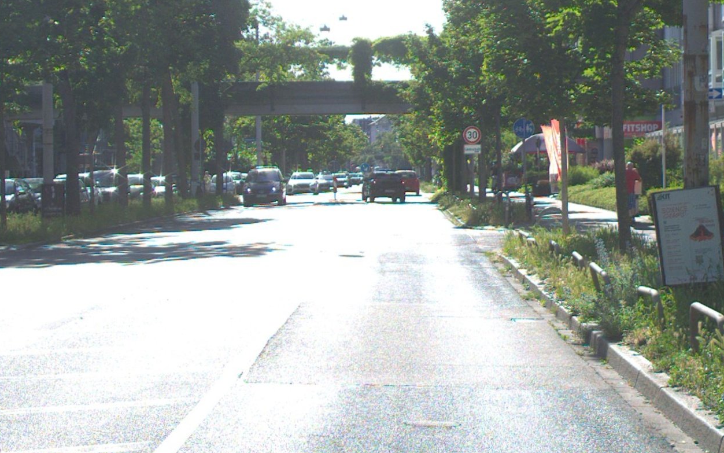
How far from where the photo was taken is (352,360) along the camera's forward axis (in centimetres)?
1652

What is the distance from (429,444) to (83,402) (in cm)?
273

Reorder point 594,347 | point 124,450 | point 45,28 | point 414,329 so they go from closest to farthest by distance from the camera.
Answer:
point 124,450 < point 594,347 < point 414,329 < point 45,28

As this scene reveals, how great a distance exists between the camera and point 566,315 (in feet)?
73.3

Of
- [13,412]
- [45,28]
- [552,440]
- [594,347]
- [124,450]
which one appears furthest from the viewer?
[45,28]

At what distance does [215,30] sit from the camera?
236 feet

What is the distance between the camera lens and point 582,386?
1499cm

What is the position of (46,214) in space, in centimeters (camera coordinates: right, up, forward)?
(-828, 31, 5228)

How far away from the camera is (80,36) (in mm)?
49072

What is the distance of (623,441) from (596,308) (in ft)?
26.7

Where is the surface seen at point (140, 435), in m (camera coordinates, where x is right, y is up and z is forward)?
(-1.30, -1.22, 11.71)

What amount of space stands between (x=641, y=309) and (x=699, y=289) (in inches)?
22.4

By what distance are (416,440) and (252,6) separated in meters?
61.4

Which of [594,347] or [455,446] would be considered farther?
[594,347]

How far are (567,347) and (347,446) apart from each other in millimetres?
7341

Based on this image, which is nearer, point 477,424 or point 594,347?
point 477,424

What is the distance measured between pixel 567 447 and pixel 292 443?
1.61 meters

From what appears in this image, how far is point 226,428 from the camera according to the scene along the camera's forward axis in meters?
12.1

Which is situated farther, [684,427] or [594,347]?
[594,347]

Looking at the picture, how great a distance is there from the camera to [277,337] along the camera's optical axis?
1868 centimetres

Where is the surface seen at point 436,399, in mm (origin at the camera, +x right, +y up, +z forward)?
(523, -1199, 13827)

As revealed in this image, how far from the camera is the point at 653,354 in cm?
1615

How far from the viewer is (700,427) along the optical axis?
1205 centimetres
